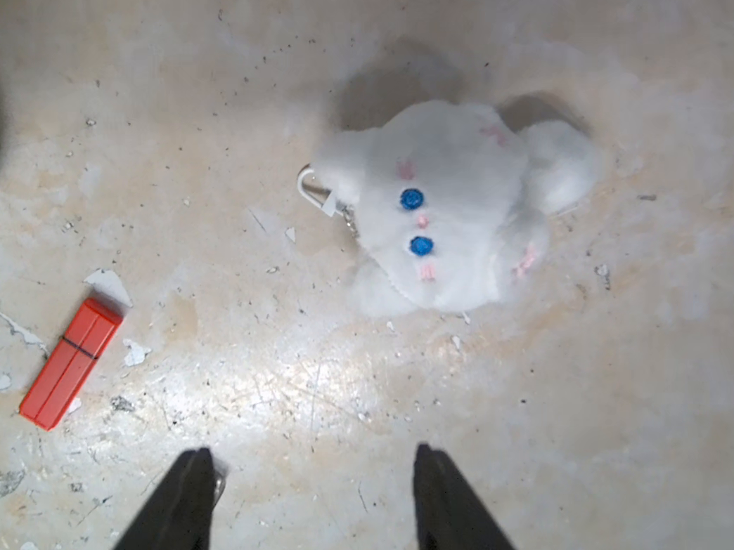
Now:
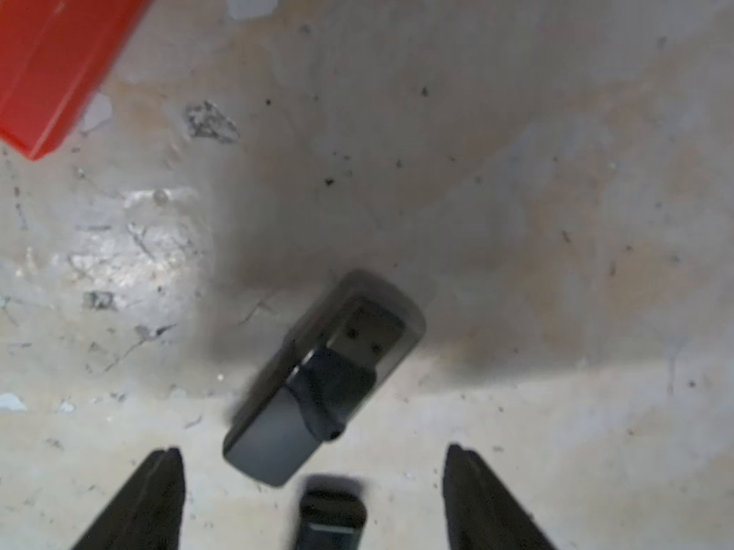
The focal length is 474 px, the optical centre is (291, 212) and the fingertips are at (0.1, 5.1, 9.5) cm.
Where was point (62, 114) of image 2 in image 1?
[60, 412]
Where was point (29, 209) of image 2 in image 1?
[44, 447]
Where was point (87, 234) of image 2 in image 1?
[70, 456]
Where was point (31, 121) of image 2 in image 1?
[47, 416]
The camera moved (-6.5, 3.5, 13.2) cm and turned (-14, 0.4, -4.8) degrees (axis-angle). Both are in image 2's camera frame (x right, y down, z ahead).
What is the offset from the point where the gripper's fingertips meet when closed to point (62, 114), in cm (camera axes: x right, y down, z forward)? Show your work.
Same point in image 1: (60, 412)
Lens distortion: small, but non-square pixels can throw off triangulation
Depth ≈ 7.7 cm
Right of the camera = (x - centre x) · depth / focal length = (62 - 291) · 7.7 / 474 = -3.7 cm
Down from the camera = (y - centre y) · depth / focal length = (114 - 212) · 7.7 / 474 = -1.6 cm
From the fingertips = (right, down, depth) - fingertips = (-3.7, -1.6, 7.7) - (0.1, 5.1, 9.5) = (-3.8, -6.7, -1.8) cm
Is that point where the fingertips would close? no
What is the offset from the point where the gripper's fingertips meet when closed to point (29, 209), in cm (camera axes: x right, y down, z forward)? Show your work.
Same point in image 1: (44, 447)
Lens distortion: small, but non-square pixels can throw off triangulation
Depth ≈ 9.2 cm
Right of the camera = (x - centre x) · depth / focal length = (29 - 291) · 9.2 / 474 = -5.1 cm
Down from the camera = (y - centre y) · depth / focal length = (209 - 212) · 9.2 / 474 = -0.1 cm
From the fingertips = (right, down, depth) - fingertips = (-5.1, -0.1, 9.2) - (0.1, 5.1, 9.5) = (-5.2, -5.2, -0.3) cm
Is that point where the fingertips would close? no
